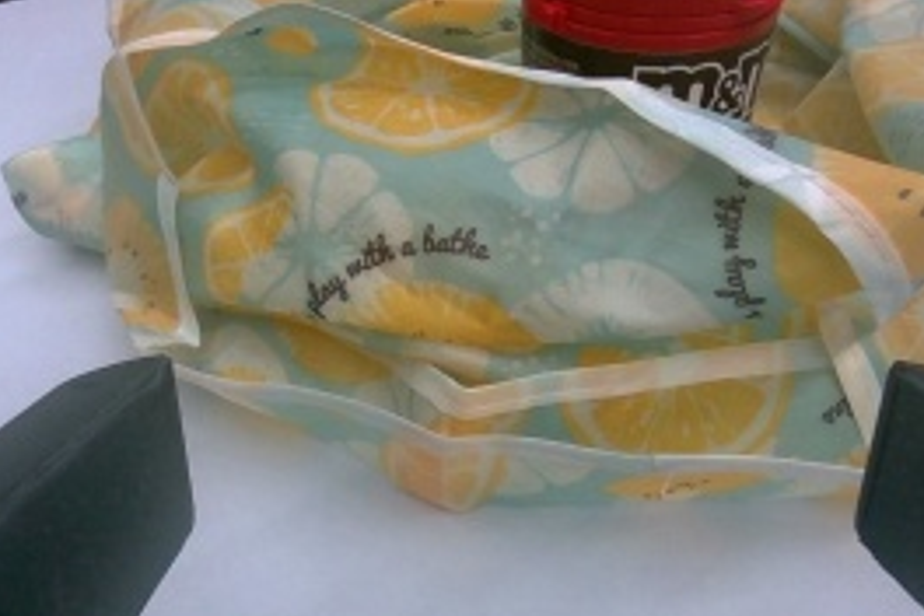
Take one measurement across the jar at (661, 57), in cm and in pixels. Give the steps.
Real size ≈ 5.9 cm
Edge pixels: (523, 57), (764, 57)
Apparent size = 764 - 523 = 241 px
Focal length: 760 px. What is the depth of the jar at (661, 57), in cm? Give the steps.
Depth = focal length × real size / apparent size = 760 × 5.9 / 241 = 18.6 cm
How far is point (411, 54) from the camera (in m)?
0.163
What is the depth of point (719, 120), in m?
0.137
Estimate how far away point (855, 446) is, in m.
0.164
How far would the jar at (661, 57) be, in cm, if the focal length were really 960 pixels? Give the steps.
Depth = focal length × real size / apparent size = 960 × 5.9 / 241 = 23.5 cm
